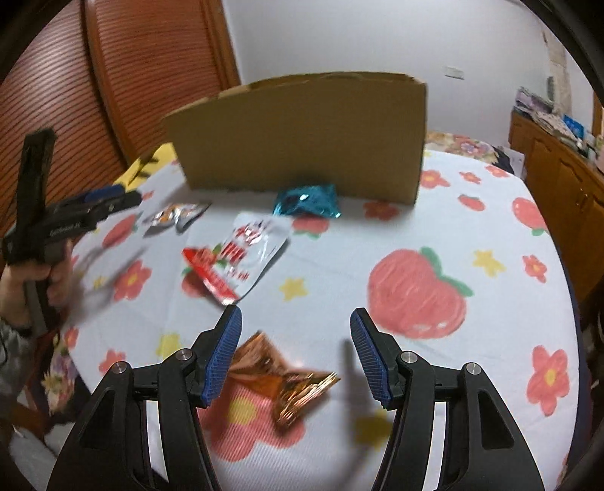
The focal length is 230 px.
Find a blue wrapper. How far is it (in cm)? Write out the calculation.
Position in the image: (317, 200)
Edges: (276, 201), (337, 201)
Span in the image = 337 − 276 = 61 px
True span ≈ 6.2 cm
Distance from the camera = focal length × true span / span in the image = 230 × 6.2 / 61 = 23.4 cm
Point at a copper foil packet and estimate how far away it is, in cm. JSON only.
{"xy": [259, 367], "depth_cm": 11.6}
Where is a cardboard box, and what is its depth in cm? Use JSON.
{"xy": [353, 130], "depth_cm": 17.9}
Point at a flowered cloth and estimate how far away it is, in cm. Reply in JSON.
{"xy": [462, 275], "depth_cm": 14.5}
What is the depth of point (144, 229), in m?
0.26
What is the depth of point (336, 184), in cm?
22.9
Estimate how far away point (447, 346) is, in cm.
11.2
